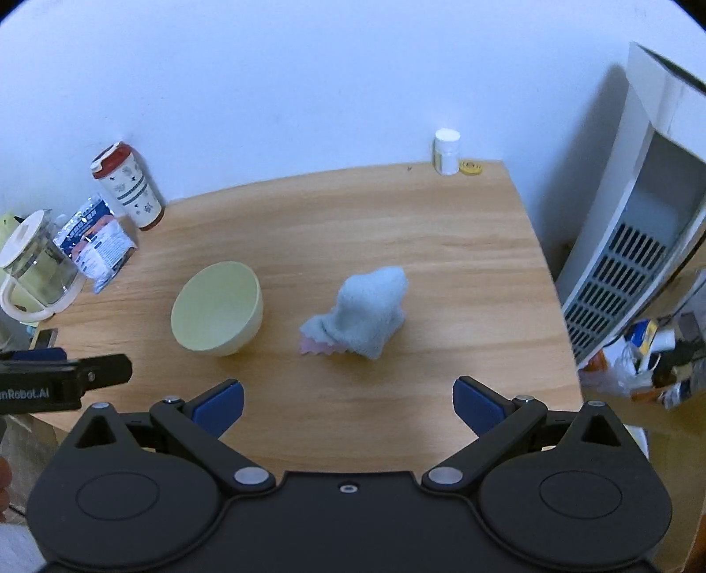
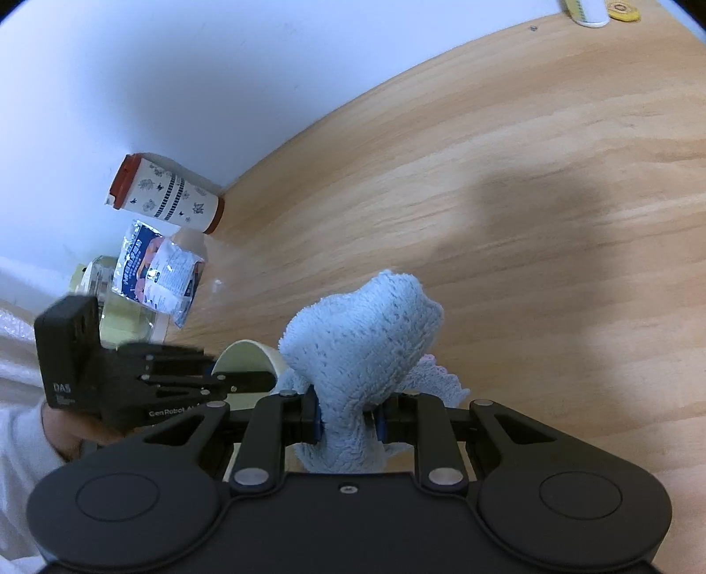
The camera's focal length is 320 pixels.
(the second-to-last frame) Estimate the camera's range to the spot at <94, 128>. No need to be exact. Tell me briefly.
Its depth is about 409 millimeters.
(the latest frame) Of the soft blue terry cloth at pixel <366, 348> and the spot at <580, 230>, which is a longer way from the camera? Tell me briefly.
It's the spot at <580, 230>.
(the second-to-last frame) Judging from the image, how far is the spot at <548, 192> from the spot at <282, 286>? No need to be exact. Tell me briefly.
They're about 496 millimeters apart.
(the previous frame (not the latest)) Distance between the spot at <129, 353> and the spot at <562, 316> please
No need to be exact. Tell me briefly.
My estimate is 575 millimeters.
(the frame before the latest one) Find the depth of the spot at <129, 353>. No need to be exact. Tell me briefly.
About 410 millimeters from the camera.
